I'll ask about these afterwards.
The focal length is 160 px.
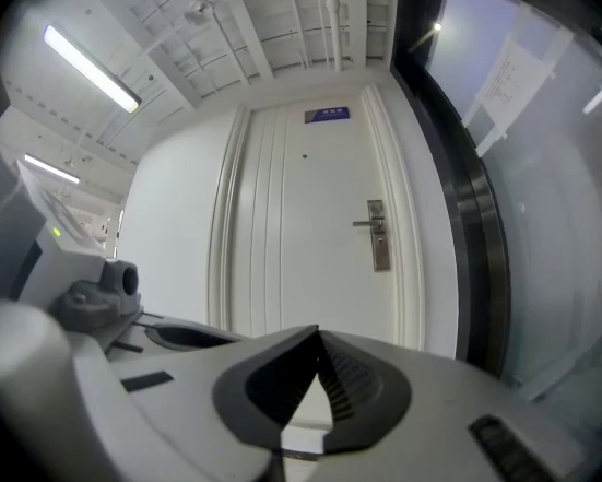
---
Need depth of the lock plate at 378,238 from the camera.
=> Around 676 mm.
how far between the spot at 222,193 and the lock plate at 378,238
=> Around 842 mm.
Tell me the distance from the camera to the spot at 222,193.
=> Around 862 mm.
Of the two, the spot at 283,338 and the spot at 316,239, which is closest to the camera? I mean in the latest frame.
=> The spot at 283,338.
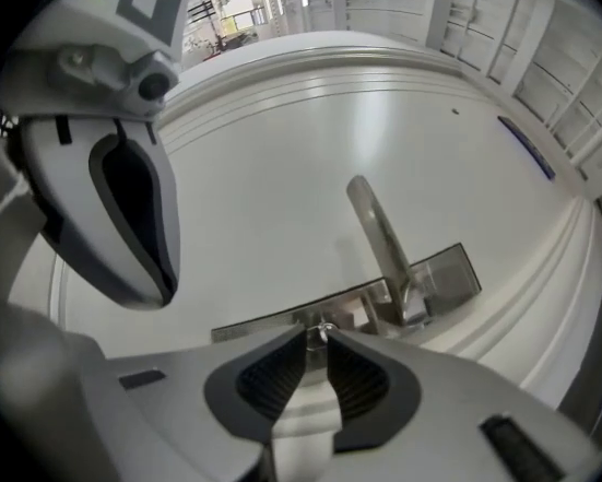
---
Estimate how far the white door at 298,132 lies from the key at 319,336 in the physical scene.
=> Around 327 mm.
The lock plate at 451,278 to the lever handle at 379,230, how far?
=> Around 127 mm.
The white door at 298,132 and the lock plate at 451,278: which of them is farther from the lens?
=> The white door.
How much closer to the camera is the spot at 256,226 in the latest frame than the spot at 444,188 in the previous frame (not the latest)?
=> 399 mm.
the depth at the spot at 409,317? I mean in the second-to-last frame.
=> Around 555 mm.
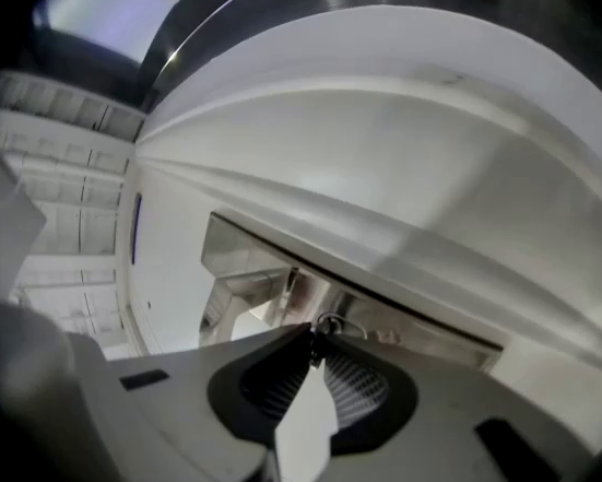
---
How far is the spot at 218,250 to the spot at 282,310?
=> Around 113 mm.
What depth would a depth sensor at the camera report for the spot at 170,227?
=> Around 294 mm.
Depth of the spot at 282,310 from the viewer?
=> Around 134 mm.
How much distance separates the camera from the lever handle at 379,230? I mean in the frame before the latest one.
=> Around 120 mm.
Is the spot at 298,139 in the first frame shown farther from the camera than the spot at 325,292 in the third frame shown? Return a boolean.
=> True
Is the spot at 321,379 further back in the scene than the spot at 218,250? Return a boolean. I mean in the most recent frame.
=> False
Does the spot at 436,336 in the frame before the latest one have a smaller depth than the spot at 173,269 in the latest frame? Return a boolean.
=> True
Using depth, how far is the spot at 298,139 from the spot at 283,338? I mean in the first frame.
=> Around 1041 mm.
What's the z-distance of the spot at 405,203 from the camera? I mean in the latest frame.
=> Around 70 mm.
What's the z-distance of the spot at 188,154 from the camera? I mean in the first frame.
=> Around 1051 mm.
